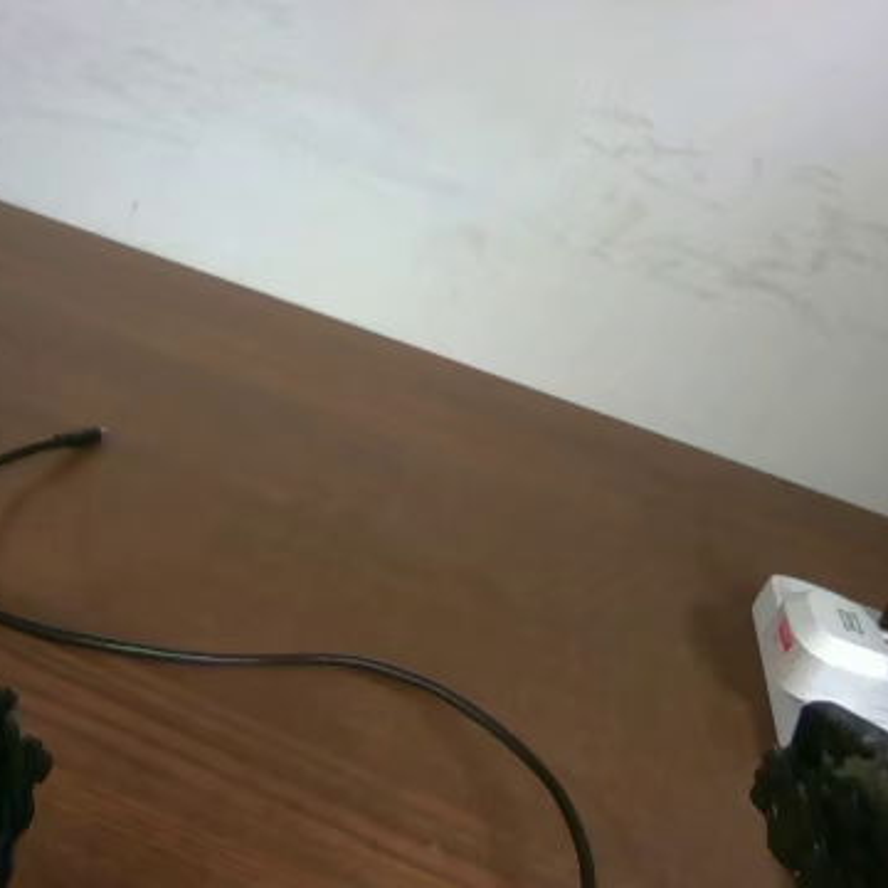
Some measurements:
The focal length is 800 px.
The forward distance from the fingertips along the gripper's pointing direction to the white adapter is 20.1 centimeters.
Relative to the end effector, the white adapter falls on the right.
